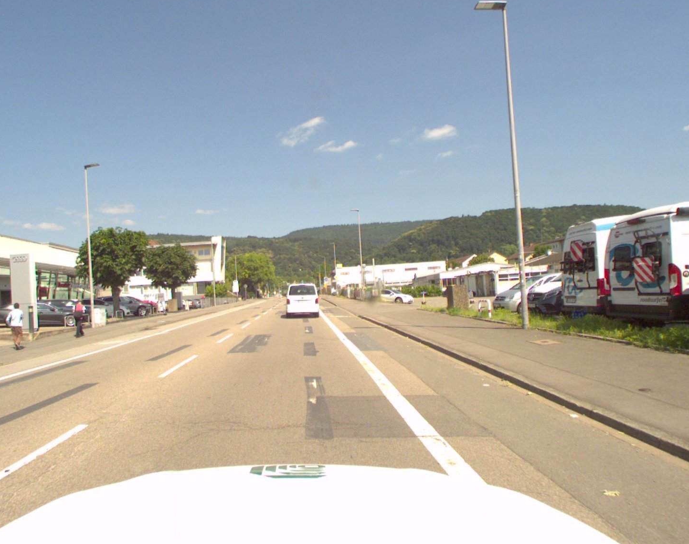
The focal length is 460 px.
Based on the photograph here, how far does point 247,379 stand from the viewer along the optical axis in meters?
7.86

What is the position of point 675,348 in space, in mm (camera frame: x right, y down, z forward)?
(5479, 1291, 8642)

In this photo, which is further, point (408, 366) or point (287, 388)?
point (408, 366)

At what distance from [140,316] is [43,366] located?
22321 millimetres

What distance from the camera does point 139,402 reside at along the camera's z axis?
249 inches

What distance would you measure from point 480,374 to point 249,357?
198 inches

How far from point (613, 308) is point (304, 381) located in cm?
791

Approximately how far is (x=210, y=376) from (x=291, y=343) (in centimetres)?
547

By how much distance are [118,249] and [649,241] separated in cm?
2770

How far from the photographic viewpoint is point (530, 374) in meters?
7.66

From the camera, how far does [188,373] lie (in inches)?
337

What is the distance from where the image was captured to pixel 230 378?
26.3 ft

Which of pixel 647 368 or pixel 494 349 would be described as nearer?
pixel 647 368

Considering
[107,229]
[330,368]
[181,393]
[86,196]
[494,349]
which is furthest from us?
[107,229]

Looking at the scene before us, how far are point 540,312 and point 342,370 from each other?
883 cm

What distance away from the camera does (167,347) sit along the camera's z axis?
13639mm

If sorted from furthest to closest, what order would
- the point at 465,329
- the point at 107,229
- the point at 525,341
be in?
the point at 107,229
the point at 465,329
the point at 525,341

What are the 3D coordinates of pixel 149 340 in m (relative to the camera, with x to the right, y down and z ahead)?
(-7.63, 2.62, 16.99)

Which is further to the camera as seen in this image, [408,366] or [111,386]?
[408,366]

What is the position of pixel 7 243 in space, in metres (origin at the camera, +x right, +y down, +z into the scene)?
(-28.51, -2.46, 35.61)

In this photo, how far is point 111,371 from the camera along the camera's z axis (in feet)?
31.1

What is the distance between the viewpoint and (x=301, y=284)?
2567 cm

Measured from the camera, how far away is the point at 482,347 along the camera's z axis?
10.8 metres
